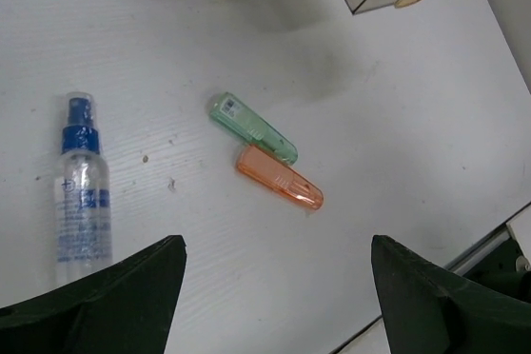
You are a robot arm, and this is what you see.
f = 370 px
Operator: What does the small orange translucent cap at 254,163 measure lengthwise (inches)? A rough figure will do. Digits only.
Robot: 3
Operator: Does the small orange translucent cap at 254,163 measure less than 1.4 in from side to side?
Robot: yes
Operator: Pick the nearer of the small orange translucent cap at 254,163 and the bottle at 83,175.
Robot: bottle
